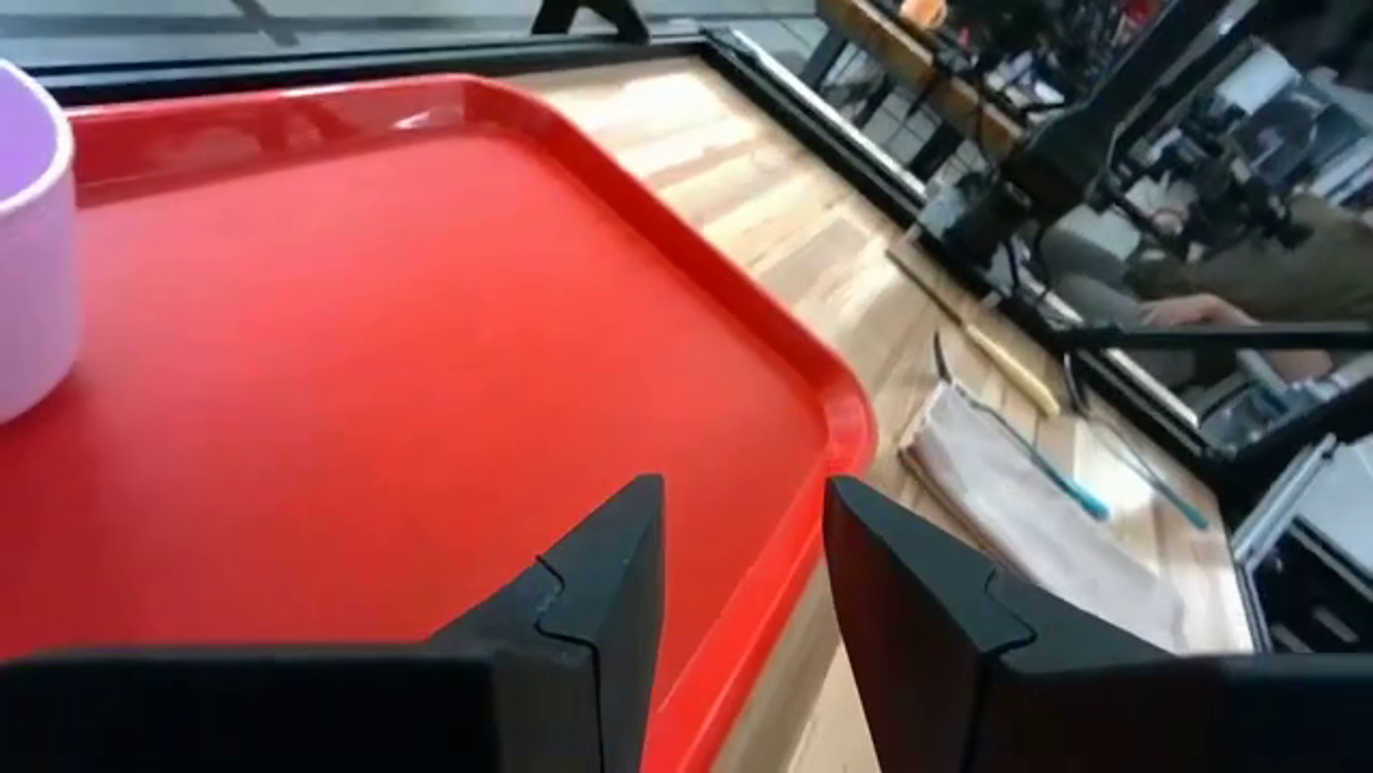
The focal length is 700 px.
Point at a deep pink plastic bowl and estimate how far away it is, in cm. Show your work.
Position in the image: (39, 312)
Edges: (39, 86), (39, 400)
Size in pixels = 400 - 86 = 314 px
Real size: about 9.2 cm
Distance from the camera = focal length * real size / size in pixels = 700 * 9.2 / 314 = 20.5 cm
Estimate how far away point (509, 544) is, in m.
0.278
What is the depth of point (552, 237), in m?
0.422
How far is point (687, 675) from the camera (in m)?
0.279
